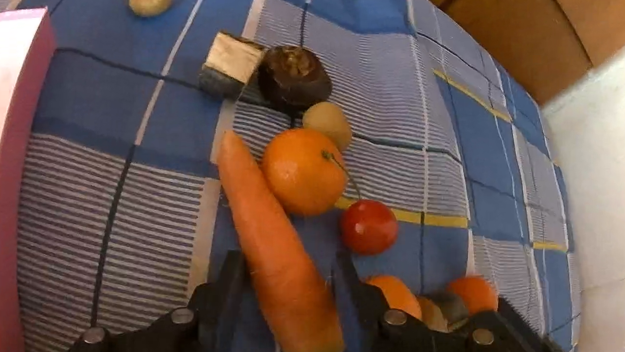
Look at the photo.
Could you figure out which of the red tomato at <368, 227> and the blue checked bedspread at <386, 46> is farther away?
the blue checked bedspread
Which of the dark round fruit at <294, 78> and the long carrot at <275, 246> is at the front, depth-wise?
the long carrot
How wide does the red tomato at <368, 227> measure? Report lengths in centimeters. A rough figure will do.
3 centimeters
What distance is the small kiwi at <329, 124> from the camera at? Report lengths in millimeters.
149 millimeters
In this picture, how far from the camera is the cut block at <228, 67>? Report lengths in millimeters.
133 millimeters
